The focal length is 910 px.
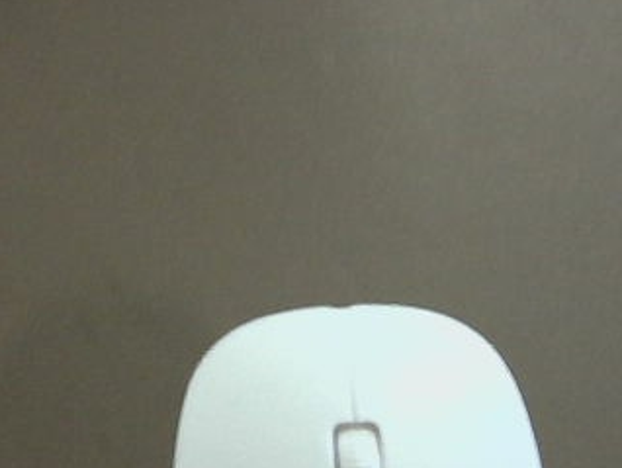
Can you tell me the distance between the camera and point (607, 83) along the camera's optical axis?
259 mm

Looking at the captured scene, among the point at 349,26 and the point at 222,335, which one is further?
the point at 349,26

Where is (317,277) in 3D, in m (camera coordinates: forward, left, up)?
(0.236, -0.002, -0.011)

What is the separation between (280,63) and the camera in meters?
0.254

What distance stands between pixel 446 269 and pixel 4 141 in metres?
0.120

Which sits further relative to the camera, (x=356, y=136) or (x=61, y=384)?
(x=356, y=136)

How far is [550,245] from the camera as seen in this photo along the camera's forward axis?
243 mm

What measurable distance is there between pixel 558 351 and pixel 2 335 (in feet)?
0.464

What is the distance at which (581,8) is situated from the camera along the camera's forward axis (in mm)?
266

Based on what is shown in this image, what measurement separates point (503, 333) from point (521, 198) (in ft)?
0.124

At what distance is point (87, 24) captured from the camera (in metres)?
0.253

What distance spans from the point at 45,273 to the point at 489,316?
0.115 m

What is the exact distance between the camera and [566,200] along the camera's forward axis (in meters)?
0.247

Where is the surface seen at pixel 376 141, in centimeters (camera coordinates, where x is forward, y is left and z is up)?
(24.9, -1.8, 2.5)

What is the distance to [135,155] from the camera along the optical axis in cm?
24.3

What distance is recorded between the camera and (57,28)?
9.90 inches

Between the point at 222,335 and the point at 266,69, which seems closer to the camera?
the point at 222,335

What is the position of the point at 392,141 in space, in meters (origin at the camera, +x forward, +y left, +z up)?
(0.250, -0.022, 0.025)

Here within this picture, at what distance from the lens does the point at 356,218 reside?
0.242 m

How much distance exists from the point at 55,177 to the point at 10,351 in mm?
47

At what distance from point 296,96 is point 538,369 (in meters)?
0.097
